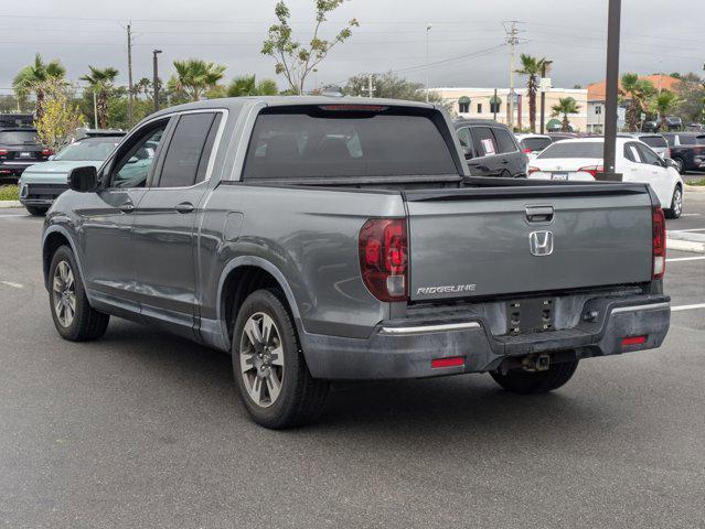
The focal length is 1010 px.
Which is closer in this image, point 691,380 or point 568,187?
point 568,187

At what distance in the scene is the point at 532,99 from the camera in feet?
250

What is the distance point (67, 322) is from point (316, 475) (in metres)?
4.01

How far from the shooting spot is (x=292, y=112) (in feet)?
20.8

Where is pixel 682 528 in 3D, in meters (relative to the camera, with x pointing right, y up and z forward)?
(1.36, -1.09, 4.17)

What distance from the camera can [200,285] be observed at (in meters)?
6.17

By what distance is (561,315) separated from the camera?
5.38 metres

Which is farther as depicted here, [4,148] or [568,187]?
[4,148]

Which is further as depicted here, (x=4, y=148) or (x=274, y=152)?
(x=4, y=148)

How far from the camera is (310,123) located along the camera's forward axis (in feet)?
21.0

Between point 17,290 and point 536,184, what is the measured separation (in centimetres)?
653

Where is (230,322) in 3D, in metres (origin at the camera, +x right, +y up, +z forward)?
(-0.73, -0.35, 6.07)

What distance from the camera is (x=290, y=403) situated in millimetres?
5410

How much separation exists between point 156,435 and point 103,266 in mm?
2253

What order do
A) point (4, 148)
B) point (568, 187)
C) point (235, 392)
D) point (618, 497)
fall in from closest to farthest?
1. point (618, 497)
2. point (568, 187)
3. point (235, 392)
4. point (4, 148)

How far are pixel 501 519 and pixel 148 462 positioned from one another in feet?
5.99

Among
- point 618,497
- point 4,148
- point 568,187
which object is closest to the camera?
point 618,497

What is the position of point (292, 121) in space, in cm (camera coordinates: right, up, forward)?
(-37, 89, 634)

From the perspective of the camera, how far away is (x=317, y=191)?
17.3 feet

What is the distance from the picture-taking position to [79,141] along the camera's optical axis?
69.3 feet

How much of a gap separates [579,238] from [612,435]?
1114mm

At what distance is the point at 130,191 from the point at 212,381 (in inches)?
57.4

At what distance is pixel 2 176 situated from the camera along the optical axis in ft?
93.6
